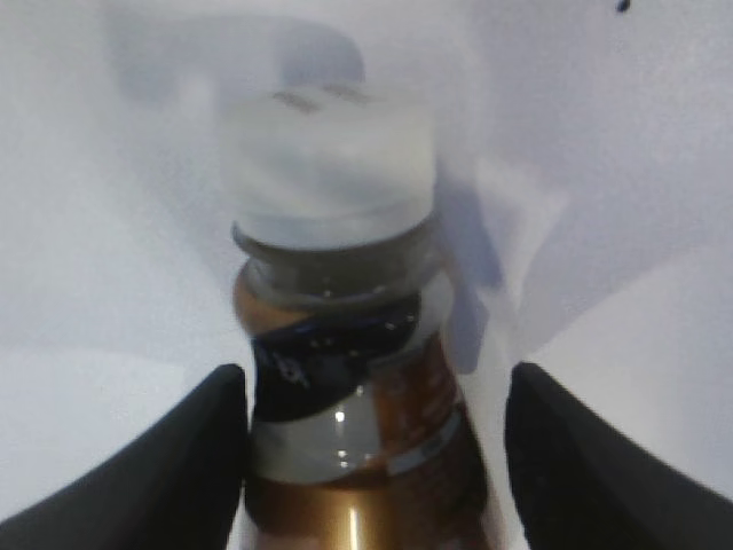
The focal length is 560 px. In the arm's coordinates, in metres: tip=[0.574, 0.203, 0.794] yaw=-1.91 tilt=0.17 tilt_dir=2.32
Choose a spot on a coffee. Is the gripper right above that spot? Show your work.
Coffee: pixel (345, 401)
Where the gripper would land: (377, 404)
Gap right in the image: about -0.004 m
Gap up in the image: about 0.025 m
Image right, in the arm's axes = (cos(yaw), sin(yaw)) = (cos(-1.91), sin(-1.91)) = (-0.333, -0.943)
Image up, in the arm's axes = (-sin(yaw), cos(yaw)) = (0.943, -0.333)
Move = gap right * image right + gap up * image up = -0.004 * (-0.333, -0.943) + 0.025 * (0.943, -0.333) = (0.025, -0.005) m
Goal = tip + move = (0.574, 0.203) + (0.025, -0.005) = (0.599, 0.198) m
Length of the move = sqrt(0.025^2 + (-0.005)^2) = 0.025 m
Lined up (within 0.02 m)? 0.025 >= 0.02, so no
